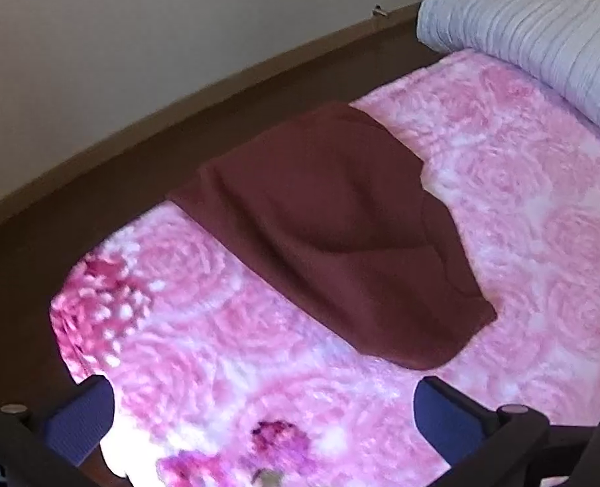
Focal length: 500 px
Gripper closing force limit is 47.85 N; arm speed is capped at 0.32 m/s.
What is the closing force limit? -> The gripper closing force limit is 47.85 N.
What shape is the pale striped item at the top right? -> It has a rounded, roll-like shape.
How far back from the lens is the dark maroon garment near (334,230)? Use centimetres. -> Approx. 50.6 cm.
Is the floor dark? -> Yes, the visible floor is dark brown.
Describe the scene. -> A dark maroon cloth item lies on a pink floral bedspread, with a pale striped bundle at the top right. A dark floor and a plain light wall are behind it. Two gripper fingers with bluish pads show at the bottom.
